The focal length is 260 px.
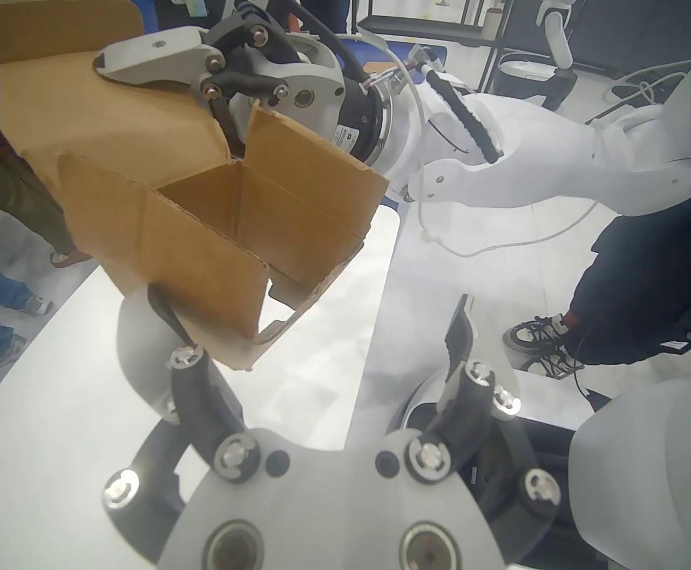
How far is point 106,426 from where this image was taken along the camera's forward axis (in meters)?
0.364

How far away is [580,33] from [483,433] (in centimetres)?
442.0

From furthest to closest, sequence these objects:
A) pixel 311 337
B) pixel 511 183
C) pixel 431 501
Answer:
pixel 311 337 > pixel 511 183 > pixel 431 501

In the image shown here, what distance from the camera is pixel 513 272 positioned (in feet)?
4.293

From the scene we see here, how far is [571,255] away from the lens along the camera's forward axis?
135.4 centimetres

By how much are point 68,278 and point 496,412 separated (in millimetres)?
2030

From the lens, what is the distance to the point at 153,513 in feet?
0.183

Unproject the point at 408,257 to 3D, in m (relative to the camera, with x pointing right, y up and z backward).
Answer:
(0.394, 0.147, -1.392)

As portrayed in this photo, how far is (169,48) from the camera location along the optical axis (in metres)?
0.104

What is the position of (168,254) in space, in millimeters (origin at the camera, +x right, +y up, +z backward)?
(-60, 11, -91)

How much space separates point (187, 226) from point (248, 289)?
2.8 cm

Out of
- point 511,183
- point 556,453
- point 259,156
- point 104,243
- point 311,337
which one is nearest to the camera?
point 104,243

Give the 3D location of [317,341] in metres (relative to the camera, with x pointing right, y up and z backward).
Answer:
(-0.030, -0.095, -0.433)

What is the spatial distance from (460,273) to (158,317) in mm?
1419

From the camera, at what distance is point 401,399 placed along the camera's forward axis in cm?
99.9

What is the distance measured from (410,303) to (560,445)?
0.740 metres

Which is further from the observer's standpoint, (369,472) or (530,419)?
(530,419)

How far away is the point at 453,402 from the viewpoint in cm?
7.3

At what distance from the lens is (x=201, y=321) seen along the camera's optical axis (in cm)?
10.6

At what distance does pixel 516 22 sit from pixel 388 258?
319.9cm

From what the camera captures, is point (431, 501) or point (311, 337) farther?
point (311, 337)

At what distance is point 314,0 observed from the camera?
1.444m

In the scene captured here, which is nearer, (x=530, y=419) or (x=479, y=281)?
(x=530, y=419)
